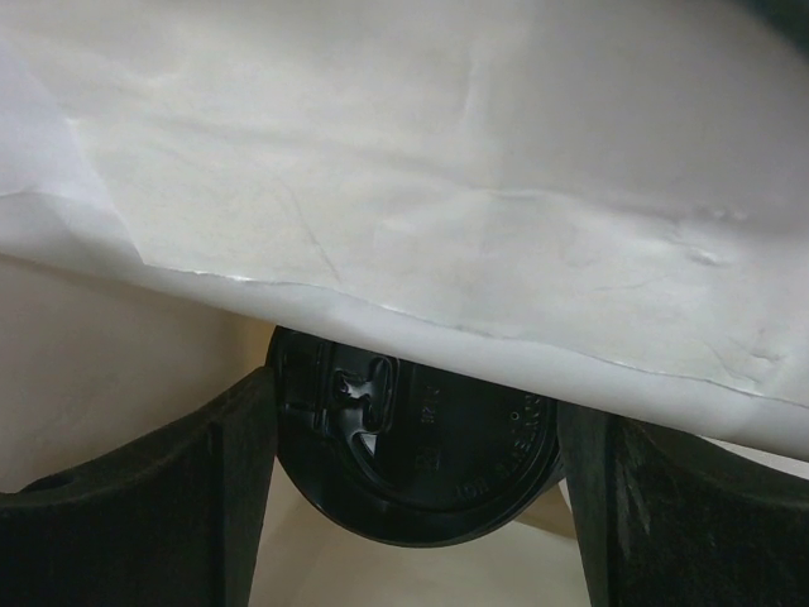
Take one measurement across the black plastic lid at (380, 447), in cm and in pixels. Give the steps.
Actual size ~ 6.4 cm
Endpoints: (280, 421), (541, 490)
Size in the image = sqrt((541 - 280)**2 + (490 - 421)**2) = 270 px
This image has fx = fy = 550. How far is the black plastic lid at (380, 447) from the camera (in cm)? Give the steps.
Distance = focal length * actual size / size in the image = 550 * 6.4 / 270 = 13.0 cm
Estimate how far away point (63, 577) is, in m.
0.061
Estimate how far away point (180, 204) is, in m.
0.081
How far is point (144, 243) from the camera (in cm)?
8.5
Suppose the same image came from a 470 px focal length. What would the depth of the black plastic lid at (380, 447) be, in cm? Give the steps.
Distance = focal length * actual size / size in the image = 470 * 6.4 / 270 = 11.1 cm
